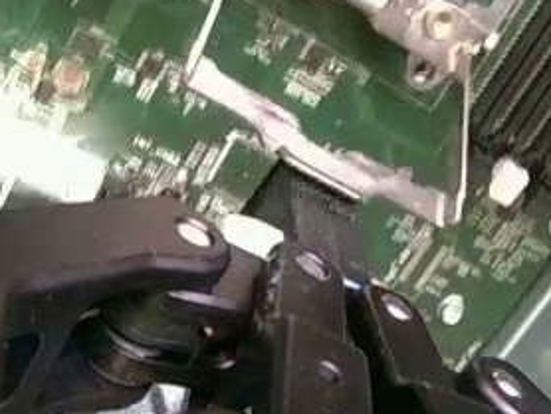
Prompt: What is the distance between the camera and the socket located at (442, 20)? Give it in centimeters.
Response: 19.6 cm.

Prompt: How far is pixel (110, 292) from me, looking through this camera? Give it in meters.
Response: 0.103 m.

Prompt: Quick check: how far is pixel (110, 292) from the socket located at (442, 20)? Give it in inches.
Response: 4.9 in.

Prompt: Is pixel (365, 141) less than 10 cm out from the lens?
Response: No.

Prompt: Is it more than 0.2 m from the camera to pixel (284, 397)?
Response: No.

